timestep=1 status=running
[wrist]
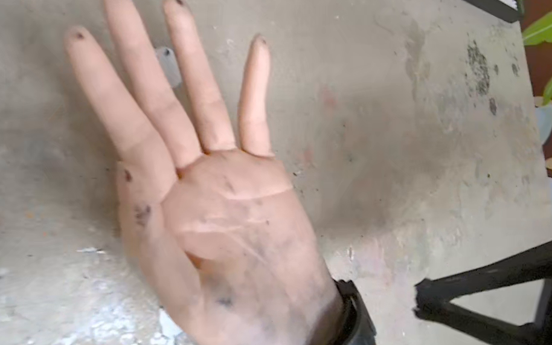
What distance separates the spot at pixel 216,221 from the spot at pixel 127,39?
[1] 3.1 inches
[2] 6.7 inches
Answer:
1
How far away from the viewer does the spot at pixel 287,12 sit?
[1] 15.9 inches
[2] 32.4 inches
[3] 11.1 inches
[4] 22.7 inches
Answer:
3
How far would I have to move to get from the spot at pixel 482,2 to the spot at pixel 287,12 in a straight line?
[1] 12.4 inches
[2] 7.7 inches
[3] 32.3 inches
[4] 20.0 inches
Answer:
1
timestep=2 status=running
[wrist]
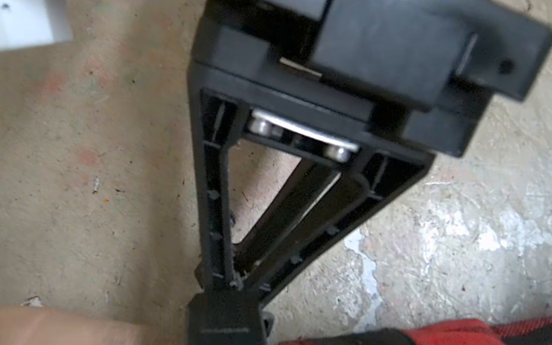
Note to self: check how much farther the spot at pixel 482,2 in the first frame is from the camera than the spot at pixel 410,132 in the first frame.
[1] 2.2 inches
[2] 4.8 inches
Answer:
2
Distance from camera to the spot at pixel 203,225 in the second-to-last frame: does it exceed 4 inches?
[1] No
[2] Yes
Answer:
2
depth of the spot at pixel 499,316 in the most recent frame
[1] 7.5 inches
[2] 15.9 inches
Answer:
1
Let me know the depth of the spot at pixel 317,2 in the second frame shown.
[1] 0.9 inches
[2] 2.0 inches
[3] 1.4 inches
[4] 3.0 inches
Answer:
4
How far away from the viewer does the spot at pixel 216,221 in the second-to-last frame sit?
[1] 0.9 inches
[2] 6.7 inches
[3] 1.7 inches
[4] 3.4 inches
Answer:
2
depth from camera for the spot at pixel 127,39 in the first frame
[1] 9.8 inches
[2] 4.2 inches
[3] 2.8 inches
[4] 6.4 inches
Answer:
4
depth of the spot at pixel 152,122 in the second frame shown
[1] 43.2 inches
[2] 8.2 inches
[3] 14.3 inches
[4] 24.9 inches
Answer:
2
